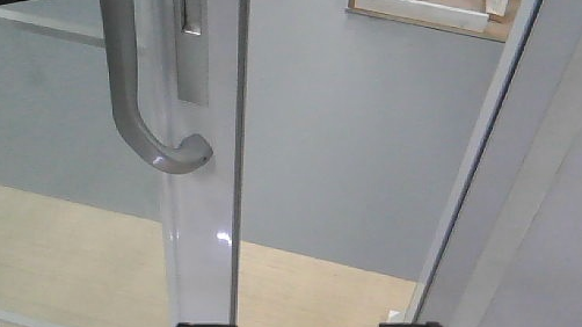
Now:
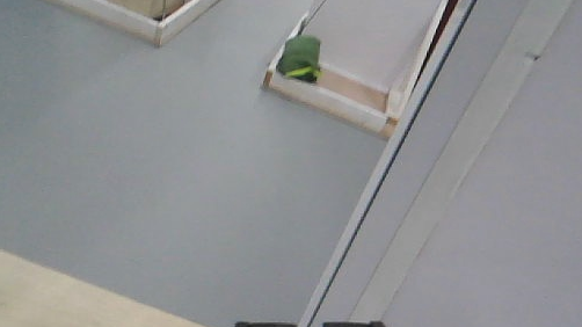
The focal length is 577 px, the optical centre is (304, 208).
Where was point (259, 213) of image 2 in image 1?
[364, 142]
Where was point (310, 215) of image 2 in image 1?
[417, 135]
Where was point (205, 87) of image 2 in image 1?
[291, 21]
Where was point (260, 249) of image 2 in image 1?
[371, 179]
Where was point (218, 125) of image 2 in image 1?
[310, 59]
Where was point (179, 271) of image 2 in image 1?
[295, 212]
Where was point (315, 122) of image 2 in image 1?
[409, 36]
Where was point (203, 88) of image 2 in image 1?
[289, 23]
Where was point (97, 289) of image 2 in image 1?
hidden
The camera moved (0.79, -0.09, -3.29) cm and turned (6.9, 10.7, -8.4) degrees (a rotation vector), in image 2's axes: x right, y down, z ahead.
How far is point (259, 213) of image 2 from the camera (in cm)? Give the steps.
Same point in image 1: (364, 142)
Lens distortion: small
Without the rotation = (364, 142) rotated by (-6.9, -10.7, 8.4) degrees = (260, 213)
Disparity in x = 260 − 259 = 1 px, too small to triangulate
Depth by eye ≈ 202.8 cm
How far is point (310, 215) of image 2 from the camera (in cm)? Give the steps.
Same point in image 1: (417, 135)
Lens distortion: small
Without the rotation = (417, 135) rotated by (-6.9, -10.7, 8.4) degrees = (312, 215)
Disparity in x = 312 − 310 = 2 px, too small to triangulate
Depth by eye ≈ 213.6 cm
